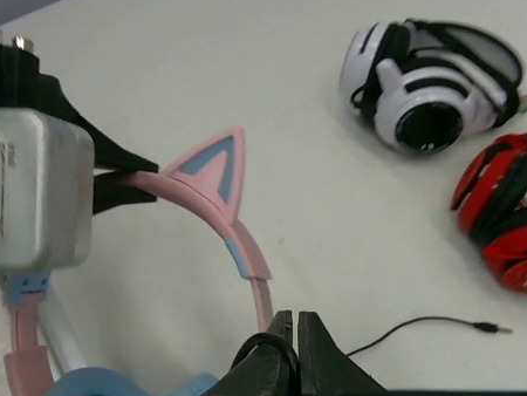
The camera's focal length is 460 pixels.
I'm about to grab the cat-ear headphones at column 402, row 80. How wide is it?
18.0 centimeters
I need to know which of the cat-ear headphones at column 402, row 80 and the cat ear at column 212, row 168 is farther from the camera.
The cat-ear headphones
